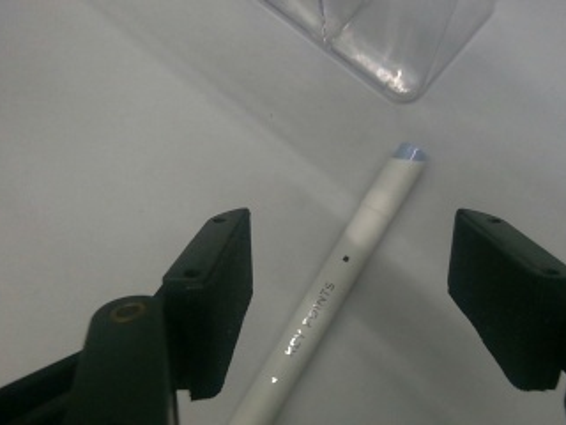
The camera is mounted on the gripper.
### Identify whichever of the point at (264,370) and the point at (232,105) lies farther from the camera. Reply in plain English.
Of the point at (264,370) and the point at (232,105), the more remote from the camera is the point at (232,105).

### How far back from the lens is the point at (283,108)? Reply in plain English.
The point at (283,108) sits 15.7 centimetres from the camera.

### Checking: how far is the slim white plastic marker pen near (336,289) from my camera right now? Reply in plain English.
The depth at the slim white plastic marker pen near (336,289) is 13.3 centimetres.

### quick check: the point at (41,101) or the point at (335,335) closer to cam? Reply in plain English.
Of the point at (41,101) and the point at (335,335), the camera is closer to the point at (335,335).

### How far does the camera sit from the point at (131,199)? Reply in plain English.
The point at (131,199) lies at roughly 16.1 centimetres from the camera.

